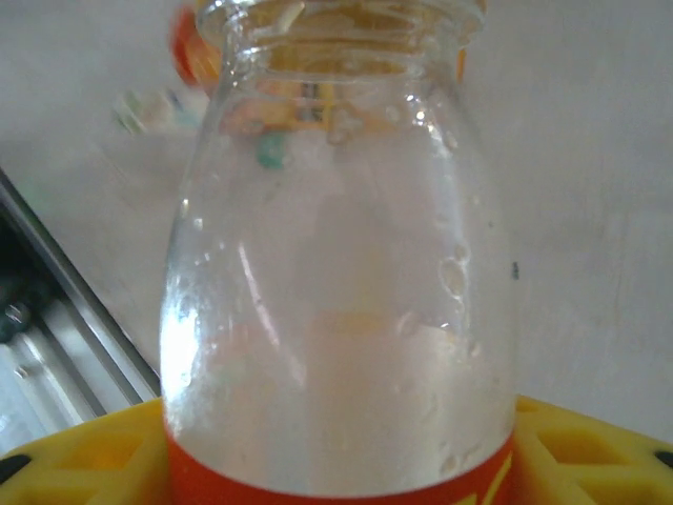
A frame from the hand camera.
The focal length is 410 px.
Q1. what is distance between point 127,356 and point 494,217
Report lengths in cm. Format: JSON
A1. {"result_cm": 28.8}

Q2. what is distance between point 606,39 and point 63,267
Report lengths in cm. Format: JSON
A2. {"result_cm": 44.8}

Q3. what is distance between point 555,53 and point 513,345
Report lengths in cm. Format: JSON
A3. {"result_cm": 19.9}

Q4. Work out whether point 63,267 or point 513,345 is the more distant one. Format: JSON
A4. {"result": "point 63,267"}

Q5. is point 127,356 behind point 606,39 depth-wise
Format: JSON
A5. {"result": true}

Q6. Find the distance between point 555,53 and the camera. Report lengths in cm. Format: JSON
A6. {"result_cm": 27.8}

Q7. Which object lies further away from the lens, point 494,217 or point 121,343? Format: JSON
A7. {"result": "point 121,343"}

